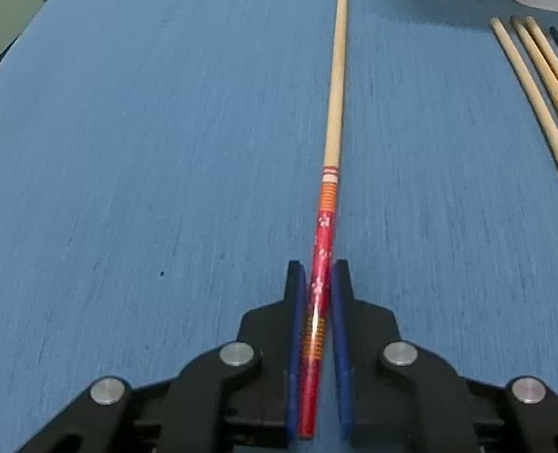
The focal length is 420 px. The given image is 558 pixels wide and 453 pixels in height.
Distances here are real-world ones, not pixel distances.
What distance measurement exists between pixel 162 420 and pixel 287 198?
0.300 feet

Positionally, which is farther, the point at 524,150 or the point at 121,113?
the point at 121,113

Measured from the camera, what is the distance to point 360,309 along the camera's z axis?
0.327 ft

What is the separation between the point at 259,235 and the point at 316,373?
0.05 meters

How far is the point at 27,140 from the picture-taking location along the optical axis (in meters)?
0.18

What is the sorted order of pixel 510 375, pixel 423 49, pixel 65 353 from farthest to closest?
1. pixel 423 49
2. pixel 65 353
3. pixel 510 375

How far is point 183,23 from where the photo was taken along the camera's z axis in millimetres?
210

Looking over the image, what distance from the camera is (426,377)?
0.07 metres

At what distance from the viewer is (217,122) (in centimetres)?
16.7

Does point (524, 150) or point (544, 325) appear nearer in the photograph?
point (544, 325)

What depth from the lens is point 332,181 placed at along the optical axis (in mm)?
140

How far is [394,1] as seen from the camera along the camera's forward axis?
20.0 cm

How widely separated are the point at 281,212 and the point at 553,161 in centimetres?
11.0

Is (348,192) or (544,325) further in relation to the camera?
(348,192)

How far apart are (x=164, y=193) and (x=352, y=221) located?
2.78 inches

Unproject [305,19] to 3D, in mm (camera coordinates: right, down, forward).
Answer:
(12, -108, 197)

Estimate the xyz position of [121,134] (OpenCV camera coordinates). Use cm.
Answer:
(-7.1, -3.9, 17.2)

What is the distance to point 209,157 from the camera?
0.16 m

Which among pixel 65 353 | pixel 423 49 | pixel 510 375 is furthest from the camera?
pixel 423 49

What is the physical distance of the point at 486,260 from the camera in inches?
4.85

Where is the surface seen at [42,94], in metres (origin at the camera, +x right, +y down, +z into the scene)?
(-0.135, -0.069, 0.198)

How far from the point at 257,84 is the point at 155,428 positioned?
147 millimetres

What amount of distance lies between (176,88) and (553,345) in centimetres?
18.5
